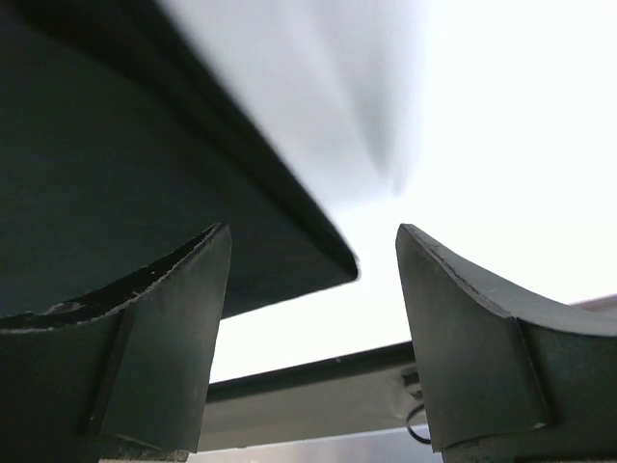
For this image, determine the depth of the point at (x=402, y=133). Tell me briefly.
From the viewpoint of this photo, the point at (x=402, y=133) is 14.8 centimeters away.

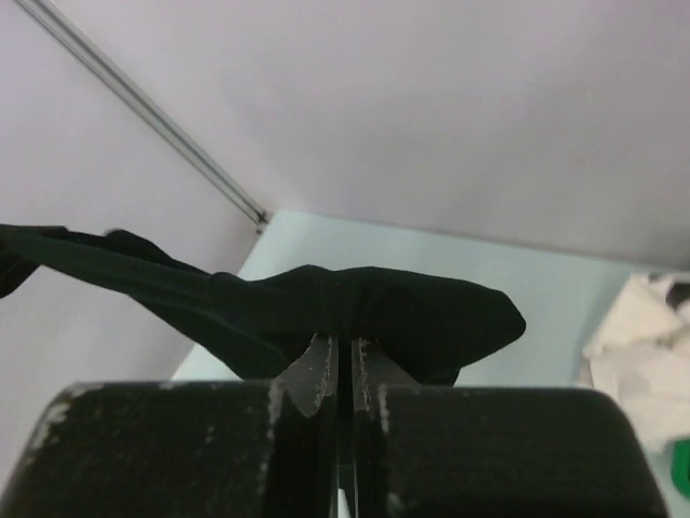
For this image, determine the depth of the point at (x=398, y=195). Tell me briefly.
From the viewpoint of this photo, the point at (x=398, y=195) is 65.9 centimeters away.

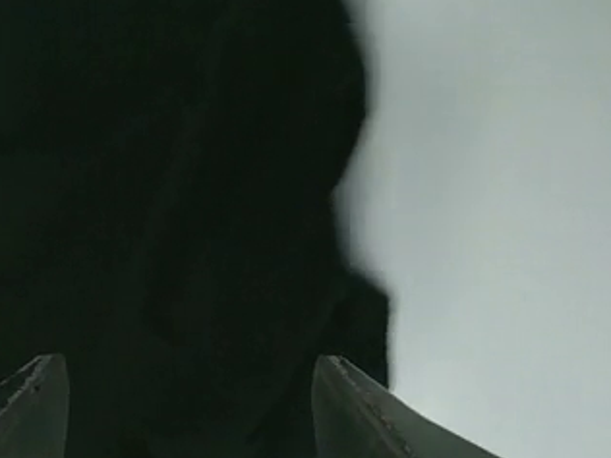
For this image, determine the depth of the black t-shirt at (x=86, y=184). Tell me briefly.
From the viewpoint of this photo, the black t-shirt at (x=86, y=184) is 27.2 centimeters away.

